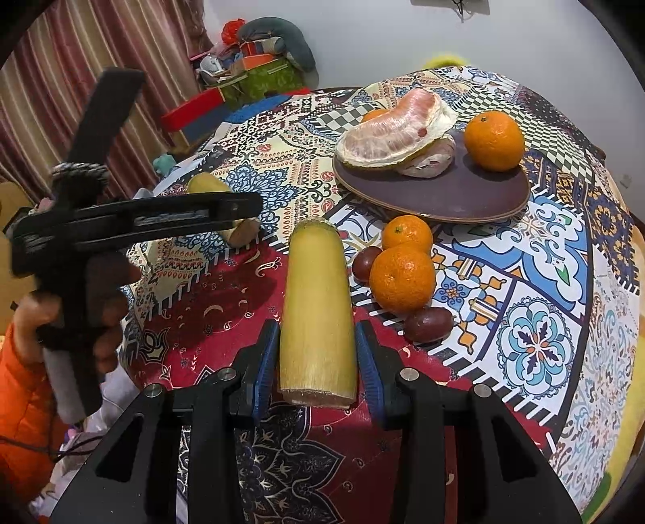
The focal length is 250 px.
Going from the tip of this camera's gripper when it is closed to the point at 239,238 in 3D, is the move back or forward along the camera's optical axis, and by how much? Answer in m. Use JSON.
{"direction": "forward", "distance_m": 0.055}

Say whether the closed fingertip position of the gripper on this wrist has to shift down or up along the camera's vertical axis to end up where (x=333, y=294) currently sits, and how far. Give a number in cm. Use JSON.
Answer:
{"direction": "up", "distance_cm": 2.5}

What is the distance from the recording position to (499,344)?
0.104 metres

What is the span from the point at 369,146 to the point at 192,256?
0.182 m

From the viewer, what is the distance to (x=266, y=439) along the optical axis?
0.318ft

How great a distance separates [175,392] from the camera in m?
0.068

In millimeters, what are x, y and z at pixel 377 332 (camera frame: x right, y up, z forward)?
(34, -35, 129)

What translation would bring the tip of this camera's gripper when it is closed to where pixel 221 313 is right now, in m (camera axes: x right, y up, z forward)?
(-0.063, 0.007, 0.025)

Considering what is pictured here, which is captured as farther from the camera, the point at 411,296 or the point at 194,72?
the point at 194,72

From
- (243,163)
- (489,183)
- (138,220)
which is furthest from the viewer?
(243,163)

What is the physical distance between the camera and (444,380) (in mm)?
103

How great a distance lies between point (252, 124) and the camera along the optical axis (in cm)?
37.7

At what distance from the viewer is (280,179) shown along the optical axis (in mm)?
245

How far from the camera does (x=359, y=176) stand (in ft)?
0.697

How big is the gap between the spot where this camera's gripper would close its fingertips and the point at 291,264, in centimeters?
4.2

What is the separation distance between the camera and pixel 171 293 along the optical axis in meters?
0.176

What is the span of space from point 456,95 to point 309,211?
39.7cm

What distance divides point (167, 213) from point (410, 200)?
17.0 cm

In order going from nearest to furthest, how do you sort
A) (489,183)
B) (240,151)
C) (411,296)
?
(411,296), (489,183), (240,151)

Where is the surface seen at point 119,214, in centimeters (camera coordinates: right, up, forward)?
(-8.5, 2.3, 8.2)

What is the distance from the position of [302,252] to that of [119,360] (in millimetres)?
197

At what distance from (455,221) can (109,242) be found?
0.631 feet

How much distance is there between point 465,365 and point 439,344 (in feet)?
0.062

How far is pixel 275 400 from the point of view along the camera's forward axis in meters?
0.111

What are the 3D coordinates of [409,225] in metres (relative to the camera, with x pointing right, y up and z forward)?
(0.057, 0.026, 0.143)

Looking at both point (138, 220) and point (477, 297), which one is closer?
point (138, 220)

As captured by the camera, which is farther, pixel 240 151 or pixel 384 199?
pixel 240 151
